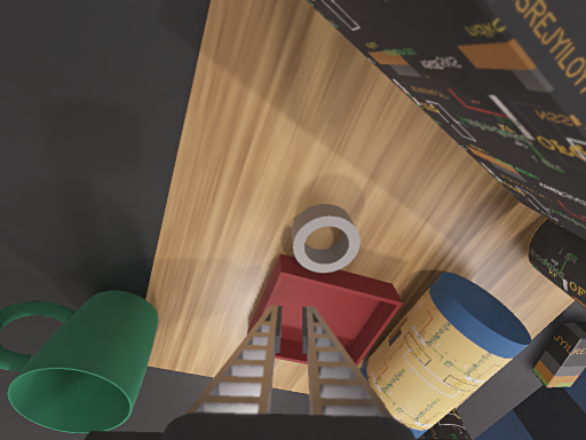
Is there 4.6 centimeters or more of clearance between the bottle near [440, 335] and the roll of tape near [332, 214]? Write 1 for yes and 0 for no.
1
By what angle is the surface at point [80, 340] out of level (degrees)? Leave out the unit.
87
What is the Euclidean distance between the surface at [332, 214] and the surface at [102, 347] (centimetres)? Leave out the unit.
17.3
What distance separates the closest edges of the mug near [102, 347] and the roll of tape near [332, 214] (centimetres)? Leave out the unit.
12.9
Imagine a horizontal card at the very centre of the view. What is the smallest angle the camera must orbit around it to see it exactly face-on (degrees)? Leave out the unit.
29
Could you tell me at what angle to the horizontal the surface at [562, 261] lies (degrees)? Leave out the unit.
90
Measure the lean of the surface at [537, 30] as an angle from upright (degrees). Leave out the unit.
90
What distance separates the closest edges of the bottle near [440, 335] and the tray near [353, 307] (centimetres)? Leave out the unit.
0.8
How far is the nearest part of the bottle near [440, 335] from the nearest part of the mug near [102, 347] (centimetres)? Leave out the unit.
18.0
